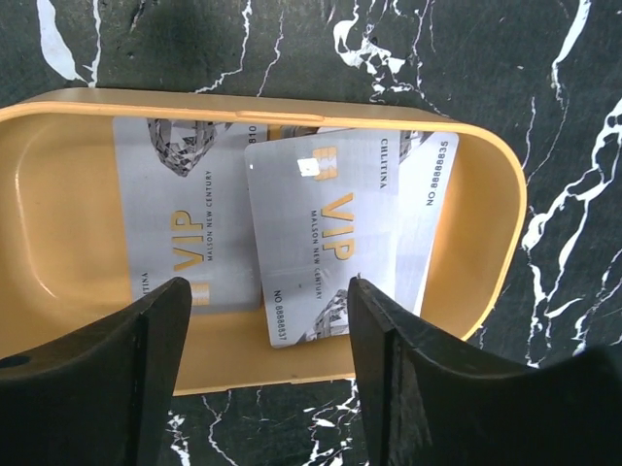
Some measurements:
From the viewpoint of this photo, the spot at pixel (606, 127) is 20.6 cm away.
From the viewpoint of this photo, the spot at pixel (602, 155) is 21.3 cm away.
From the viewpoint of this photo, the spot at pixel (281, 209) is 14.8 cm away.
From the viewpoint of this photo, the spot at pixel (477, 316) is 17.6 cm away.
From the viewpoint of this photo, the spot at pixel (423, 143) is 14.9 cm away.
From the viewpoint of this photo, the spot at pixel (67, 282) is 15.9 cm away.
